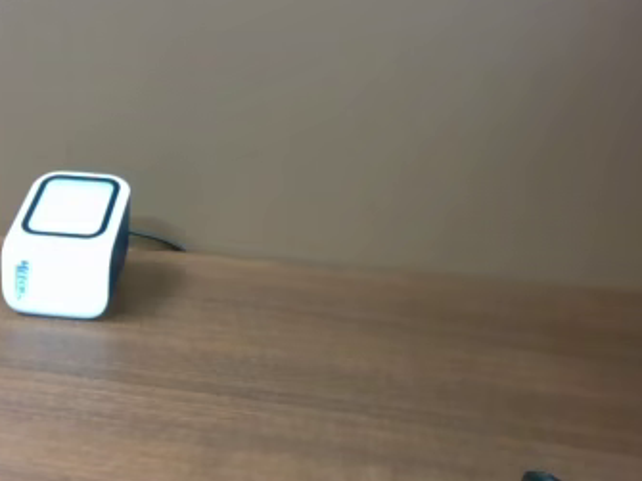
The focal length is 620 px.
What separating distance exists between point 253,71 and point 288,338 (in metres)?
0.243

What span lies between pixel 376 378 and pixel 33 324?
27.0 centimetres

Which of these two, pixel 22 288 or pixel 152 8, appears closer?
pixel 22 288

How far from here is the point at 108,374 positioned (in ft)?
1.372

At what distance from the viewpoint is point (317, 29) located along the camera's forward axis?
557 millimetres

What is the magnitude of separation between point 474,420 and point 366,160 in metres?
0.267

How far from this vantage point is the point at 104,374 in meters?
0.418

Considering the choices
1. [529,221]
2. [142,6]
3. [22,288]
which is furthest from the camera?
[529,221]

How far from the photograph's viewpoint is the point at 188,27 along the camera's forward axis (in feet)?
1.806

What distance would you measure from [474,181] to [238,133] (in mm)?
225

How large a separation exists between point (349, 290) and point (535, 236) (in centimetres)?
19.0

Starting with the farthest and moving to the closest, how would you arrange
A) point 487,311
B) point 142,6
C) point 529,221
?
1. point 529,221
2. point 487,311
3. point 142,6

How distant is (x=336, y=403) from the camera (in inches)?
16.79

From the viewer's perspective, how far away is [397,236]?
0.636 m

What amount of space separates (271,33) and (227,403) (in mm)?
327

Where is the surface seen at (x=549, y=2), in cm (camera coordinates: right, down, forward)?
(18.4, -19.5, 56.1)

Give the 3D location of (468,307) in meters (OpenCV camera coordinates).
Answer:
(0.129, 0.061, 0.587)

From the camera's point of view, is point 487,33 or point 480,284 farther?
point 480,284

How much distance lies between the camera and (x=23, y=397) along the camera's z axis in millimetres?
382

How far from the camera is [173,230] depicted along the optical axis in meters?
0.623

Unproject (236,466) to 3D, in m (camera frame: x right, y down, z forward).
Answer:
(-0.049, 0.133, 0.356)

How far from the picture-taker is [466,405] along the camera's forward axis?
44.6 centimetres

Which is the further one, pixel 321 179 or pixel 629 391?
pixel 321 179
